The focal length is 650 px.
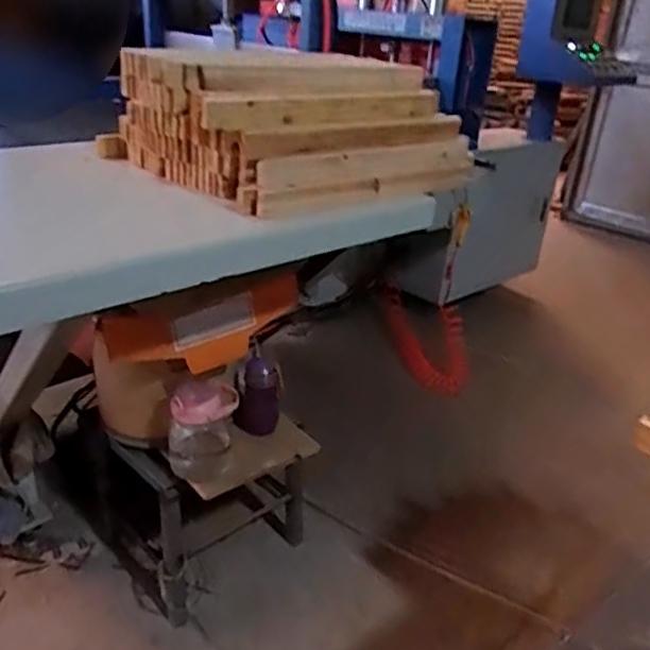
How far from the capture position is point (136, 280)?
77.9 cm

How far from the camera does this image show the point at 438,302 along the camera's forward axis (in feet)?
7.862

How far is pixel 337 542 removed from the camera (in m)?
1.574

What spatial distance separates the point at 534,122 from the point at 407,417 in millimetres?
1192

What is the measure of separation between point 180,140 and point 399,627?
3.546ft

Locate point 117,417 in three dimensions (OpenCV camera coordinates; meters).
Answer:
(-0.392, 0.175, 1.229)

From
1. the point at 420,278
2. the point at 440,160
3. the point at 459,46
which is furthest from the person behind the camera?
the point at 420,278

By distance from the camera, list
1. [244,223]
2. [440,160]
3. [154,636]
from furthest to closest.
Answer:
[154,636] > [440,160] > [244,223]

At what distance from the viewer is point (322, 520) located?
5.324 ft

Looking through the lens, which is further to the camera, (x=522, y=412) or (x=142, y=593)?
(x=522, y=412)

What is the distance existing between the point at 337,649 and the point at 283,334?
1.340 meters

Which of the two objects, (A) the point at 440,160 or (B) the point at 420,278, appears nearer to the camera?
(A) the point at 440,160

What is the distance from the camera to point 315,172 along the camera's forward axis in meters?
0.961

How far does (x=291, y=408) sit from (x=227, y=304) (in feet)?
4.197

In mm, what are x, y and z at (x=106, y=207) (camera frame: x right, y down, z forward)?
(-424, -228, 1265)

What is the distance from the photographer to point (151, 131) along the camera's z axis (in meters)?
1.052

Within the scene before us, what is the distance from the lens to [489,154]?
225.3cm

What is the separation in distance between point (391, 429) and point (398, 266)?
2.228ft

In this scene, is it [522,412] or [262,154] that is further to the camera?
[522,412]

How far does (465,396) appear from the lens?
215.5 cm

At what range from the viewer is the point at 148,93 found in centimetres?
104.4

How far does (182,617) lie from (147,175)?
87.2cm

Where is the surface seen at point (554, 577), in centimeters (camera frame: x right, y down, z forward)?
(59.1, 64.8, 167.5)
